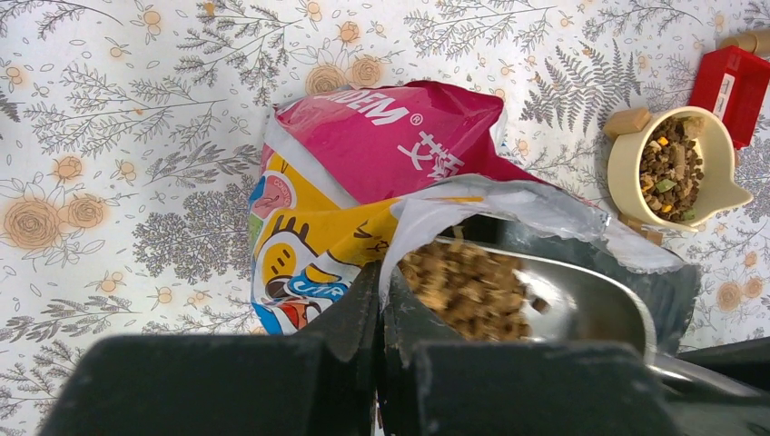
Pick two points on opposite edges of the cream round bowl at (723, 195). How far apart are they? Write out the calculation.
True span ~ 13.6 cm
Edges: (615, 205), (731, 141)
Span in the image = sqrt((731 - 615)**2 + (205 - 141)**2) = 132 px
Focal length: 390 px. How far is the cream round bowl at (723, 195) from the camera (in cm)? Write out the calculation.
Distance = focal length * true span / span in the image = 390 * 13.6 / 132 = 40.2 cm
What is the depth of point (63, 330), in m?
0.34
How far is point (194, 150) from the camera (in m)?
0.35
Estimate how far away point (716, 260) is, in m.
0.49
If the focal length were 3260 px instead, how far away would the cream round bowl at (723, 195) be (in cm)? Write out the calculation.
Distance = focal length * true span / span in the image = 3260 * 13.6 / 132 = 335.9 cm
